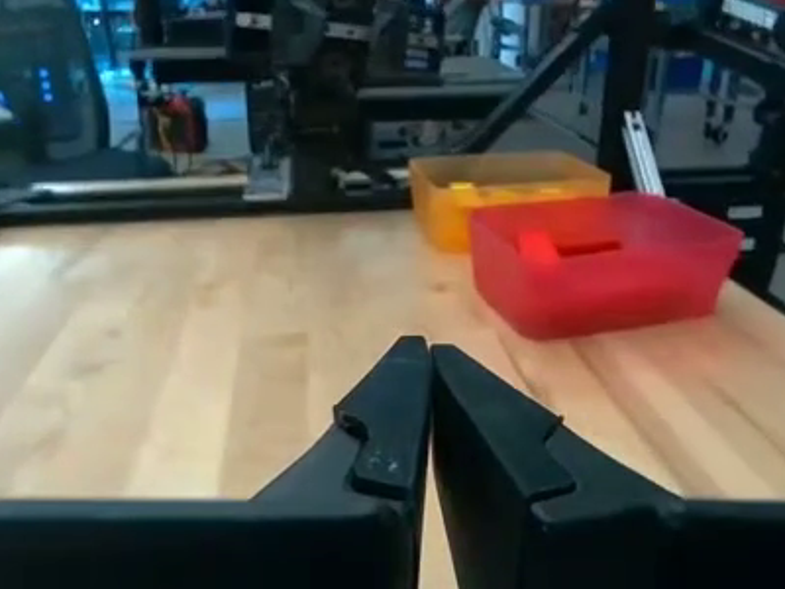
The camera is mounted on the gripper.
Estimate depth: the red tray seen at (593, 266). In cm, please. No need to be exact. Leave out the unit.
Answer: 45
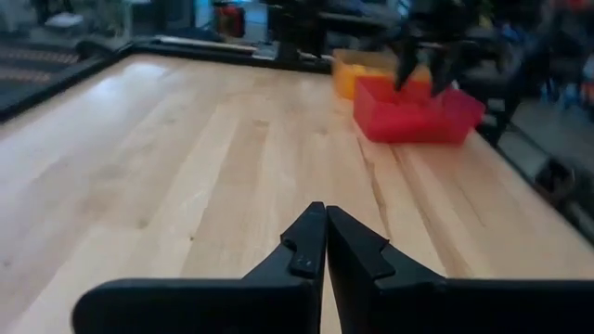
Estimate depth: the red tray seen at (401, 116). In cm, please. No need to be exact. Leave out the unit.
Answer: 44
